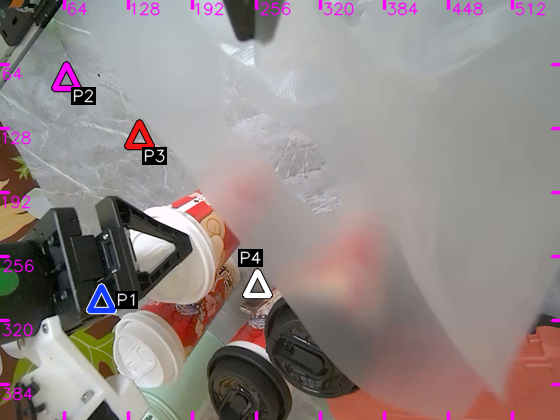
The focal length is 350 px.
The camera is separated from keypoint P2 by 0.504 m.
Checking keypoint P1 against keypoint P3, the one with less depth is keypoint P1.
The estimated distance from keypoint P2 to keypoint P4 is 0.407 m.
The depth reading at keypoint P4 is 0.509 m.
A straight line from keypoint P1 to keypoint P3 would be 0.332 m long.
